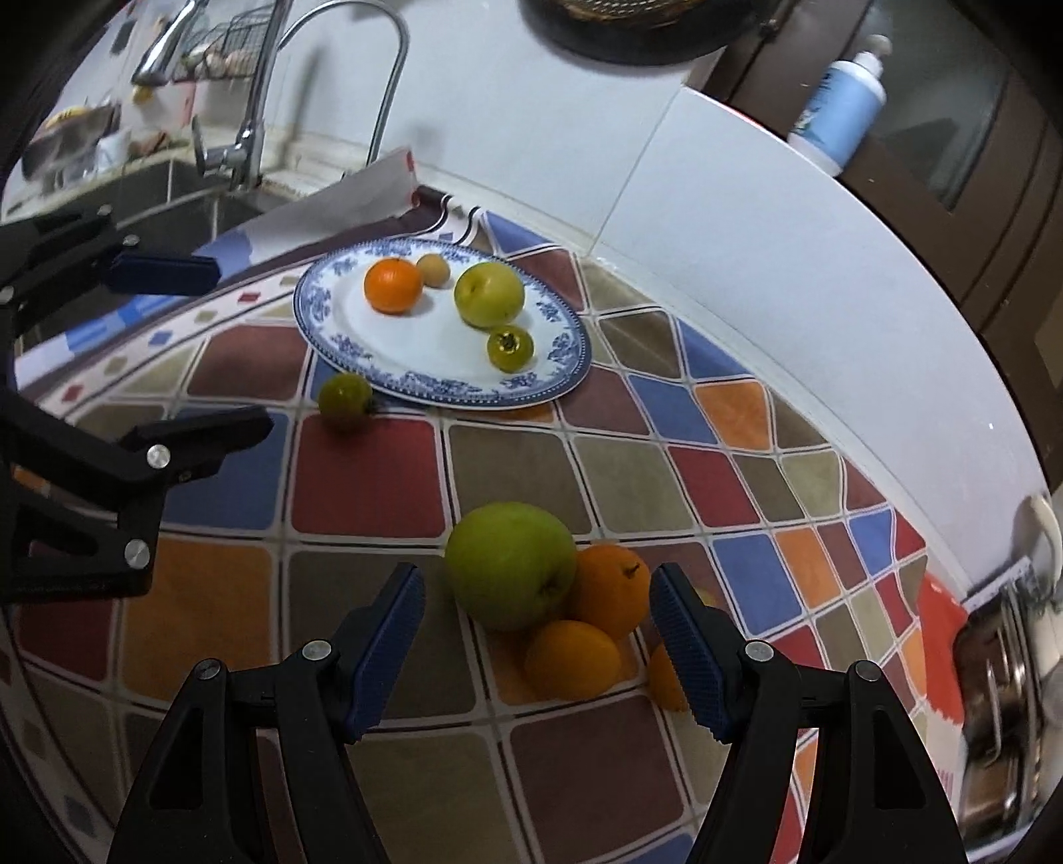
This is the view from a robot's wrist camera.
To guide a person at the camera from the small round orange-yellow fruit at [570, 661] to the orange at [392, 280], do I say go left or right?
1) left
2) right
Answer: 1) left
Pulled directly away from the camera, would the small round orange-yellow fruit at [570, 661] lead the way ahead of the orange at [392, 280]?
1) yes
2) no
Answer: 2) no
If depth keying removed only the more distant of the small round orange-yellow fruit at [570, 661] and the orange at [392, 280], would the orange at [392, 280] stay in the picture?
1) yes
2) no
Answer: 2) no
